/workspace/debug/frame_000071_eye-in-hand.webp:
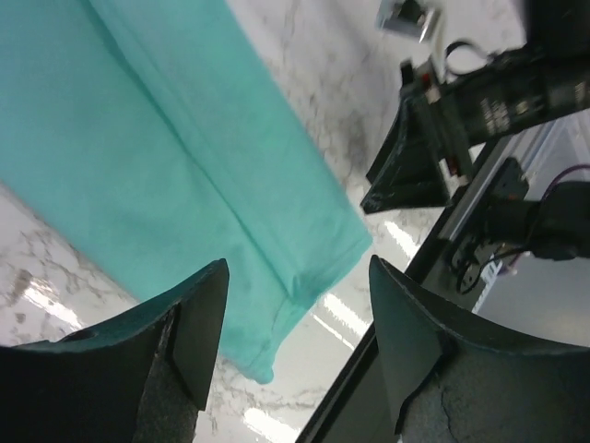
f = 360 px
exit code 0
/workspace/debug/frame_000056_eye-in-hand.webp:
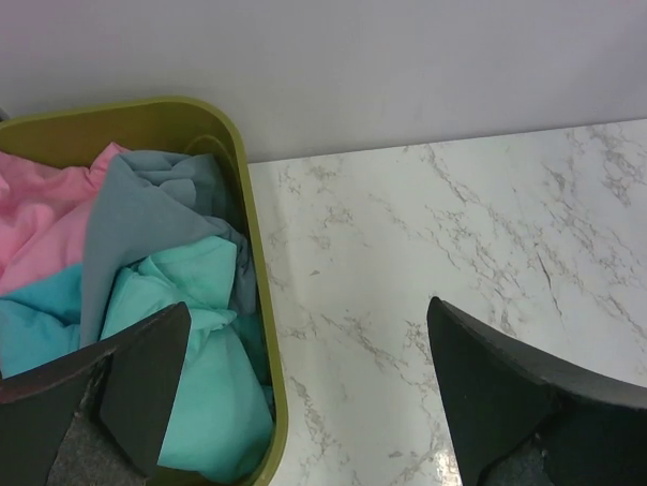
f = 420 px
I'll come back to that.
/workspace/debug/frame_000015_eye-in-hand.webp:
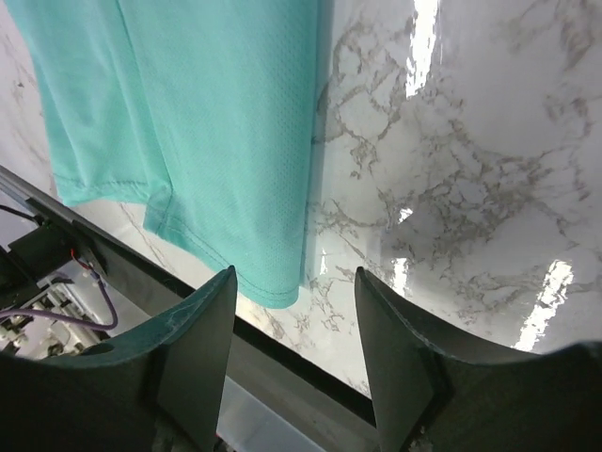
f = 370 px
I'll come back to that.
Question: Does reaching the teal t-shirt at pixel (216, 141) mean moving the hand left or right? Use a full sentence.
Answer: To reach the teal t-shirt at pixel (216, 141), the hand has to go left.

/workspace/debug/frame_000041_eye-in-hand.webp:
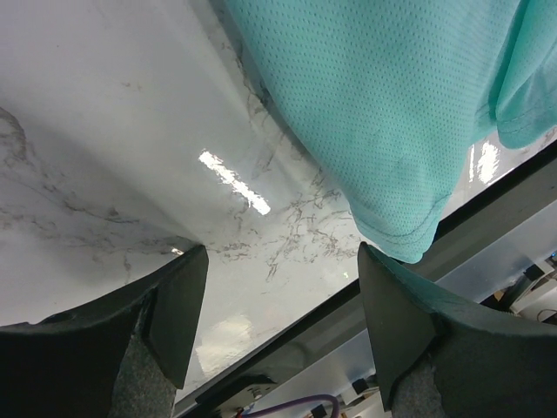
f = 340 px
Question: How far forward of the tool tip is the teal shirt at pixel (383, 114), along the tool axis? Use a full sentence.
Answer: The forward offset of the teal shirt at pixel (383, 114) from the gripper's fingertips along the gripper's axis is 0.012m.

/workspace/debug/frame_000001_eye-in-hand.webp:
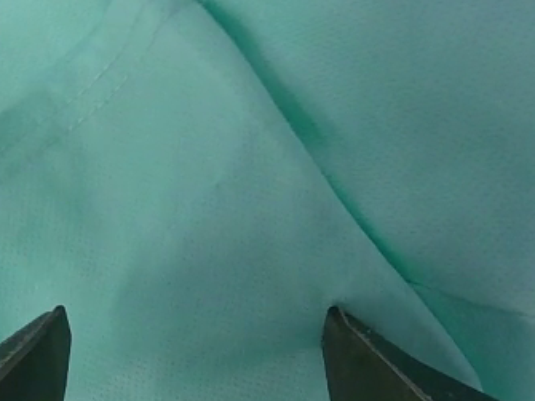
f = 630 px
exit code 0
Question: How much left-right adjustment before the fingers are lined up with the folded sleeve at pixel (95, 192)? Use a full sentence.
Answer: For the fingers to line up with the folded sleeve at pixel (95, 192), the hand should shift 0.027m to the left.

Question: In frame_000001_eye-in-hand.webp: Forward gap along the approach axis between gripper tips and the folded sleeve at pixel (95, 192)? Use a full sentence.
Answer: For the fingertips to be even with the folded sleeve at pixel (95, 192), the arm must advance 0.039m.

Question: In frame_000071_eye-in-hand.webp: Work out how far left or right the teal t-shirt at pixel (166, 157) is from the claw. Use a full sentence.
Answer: With respect to the gripper tips, the lateral displacement of the teal t-shirt at pixel (166, 157) is 0.105m to the left.

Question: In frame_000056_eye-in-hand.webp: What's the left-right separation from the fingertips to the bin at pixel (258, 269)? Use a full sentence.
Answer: For the fingers to line up with the bin at pixel (258, 269), the hand should shift 0.042m to the left.

